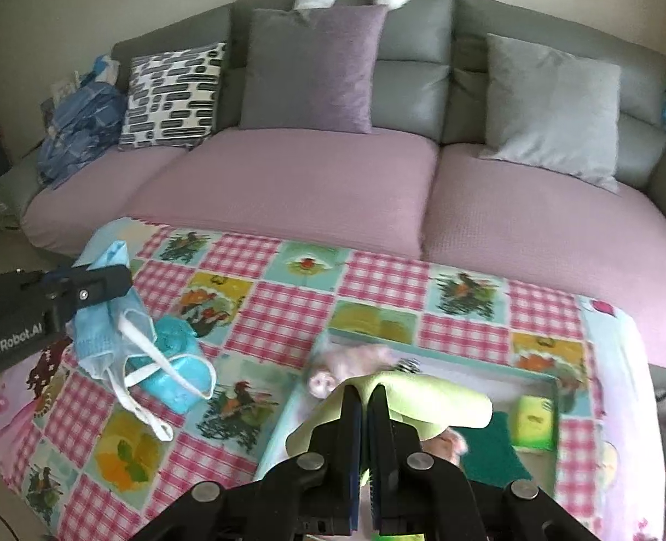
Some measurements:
mask pixel:
[99, 337]
pale green cloth pixel:
[441, 402]
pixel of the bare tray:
No bare tray visible.
